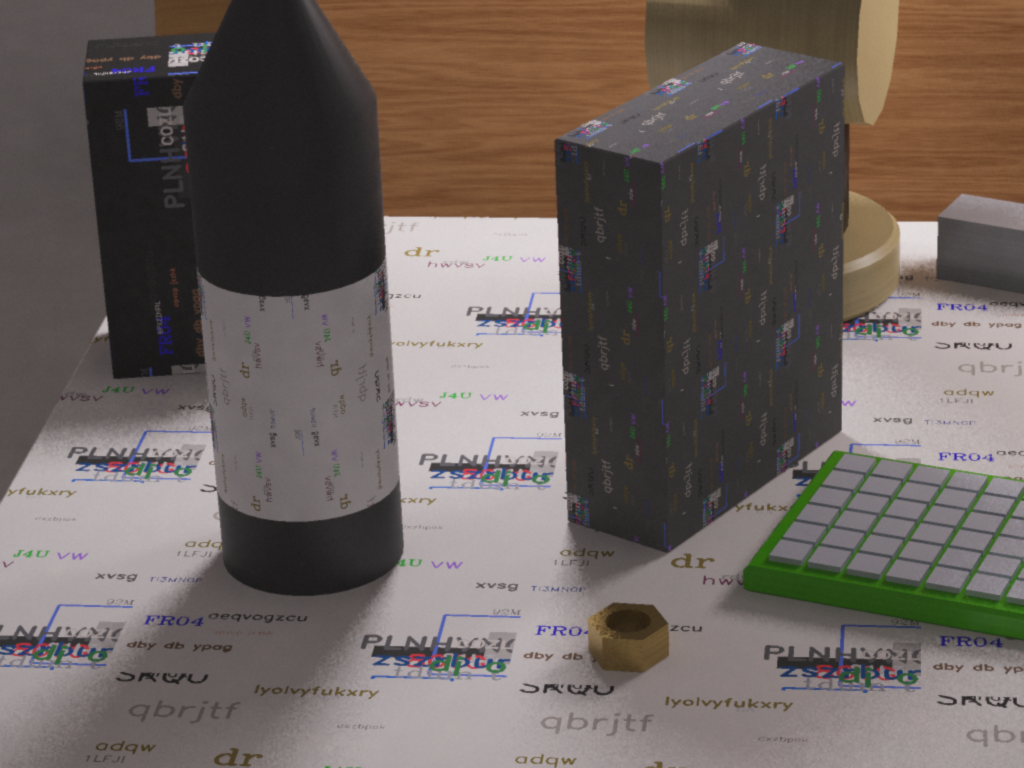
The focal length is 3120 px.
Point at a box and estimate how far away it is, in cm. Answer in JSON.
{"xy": [701, 291], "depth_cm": 146.5}
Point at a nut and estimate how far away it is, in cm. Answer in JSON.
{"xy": [628, 637], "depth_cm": 139.4}
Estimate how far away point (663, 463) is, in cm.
147.8
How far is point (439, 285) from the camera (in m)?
1.798
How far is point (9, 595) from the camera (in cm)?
148.6
